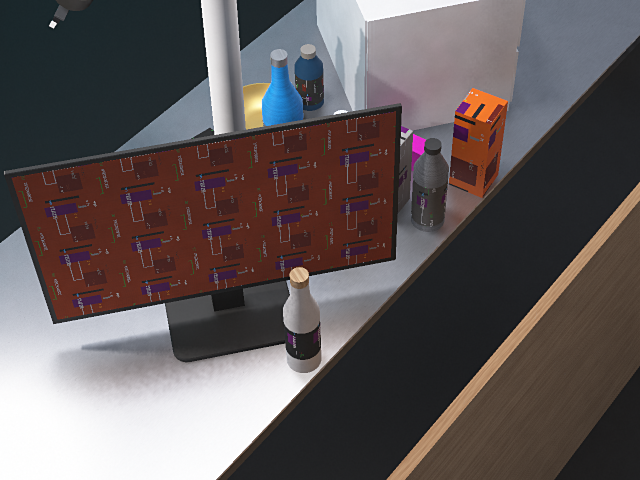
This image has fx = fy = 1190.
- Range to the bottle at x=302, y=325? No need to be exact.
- Approx. 1.9 metres.
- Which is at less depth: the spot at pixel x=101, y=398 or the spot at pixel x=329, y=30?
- The spot at pixel x=101, y=398.
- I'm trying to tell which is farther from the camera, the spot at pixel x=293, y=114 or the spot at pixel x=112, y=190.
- The spot at pixel x=293, y=114.
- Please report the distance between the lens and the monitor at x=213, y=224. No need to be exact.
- Approx. 1.9 metres.
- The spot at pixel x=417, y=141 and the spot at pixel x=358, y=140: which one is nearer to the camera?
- The spot at pixel x=358, y=140.
